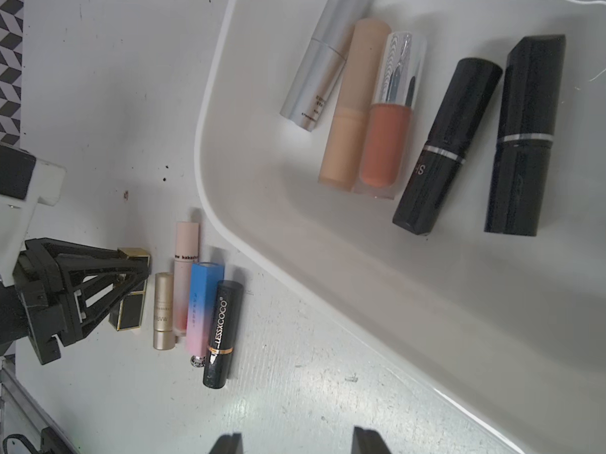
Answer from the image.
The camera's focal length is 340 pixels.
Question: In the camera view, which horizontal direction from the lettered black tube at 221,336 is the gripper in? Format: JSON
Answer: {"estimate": "right"}

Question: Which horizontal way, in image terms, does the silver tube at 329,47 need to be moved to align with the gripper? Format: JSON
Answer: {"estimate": "left"}

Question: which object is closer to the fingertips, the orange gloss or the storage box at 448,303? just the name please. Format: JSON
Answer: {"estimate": "storage box"}

